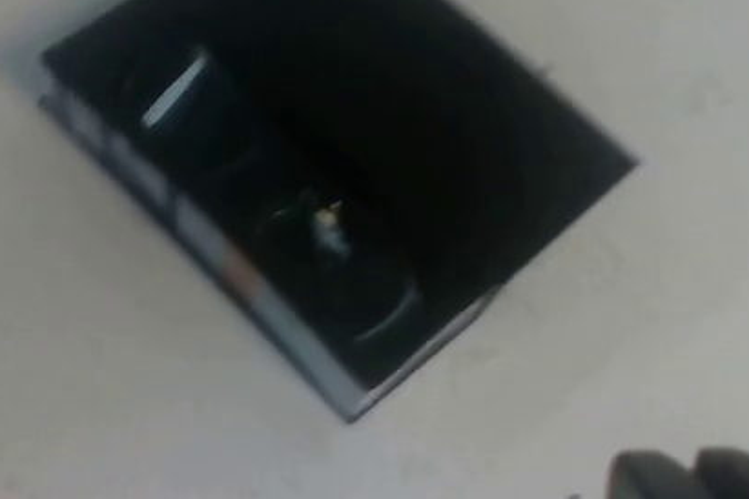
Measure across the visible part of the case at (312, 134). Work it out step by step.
Physical size ≈ 12.7 cm
Edges: (190, 252), (450, 3)
Size in pixels = √((450 - 190)² + (252 - 3)²) = 360 px
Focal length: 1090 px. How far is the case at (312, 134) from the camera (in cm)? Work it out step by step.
Depth = focal length × physical size / size in pixels = 1090 × 12.7 / 360 = 38.5 cm
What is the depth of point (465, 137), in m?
0.372
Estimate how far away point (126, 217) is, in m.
0.397
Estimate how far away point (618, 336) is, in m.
0.401
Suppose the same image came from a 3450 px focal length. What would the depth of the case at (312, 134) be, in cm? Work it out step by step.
Depth = focal length × physical size / size in pixels = 3450 × 12.7 / 360 = 121.7 cm
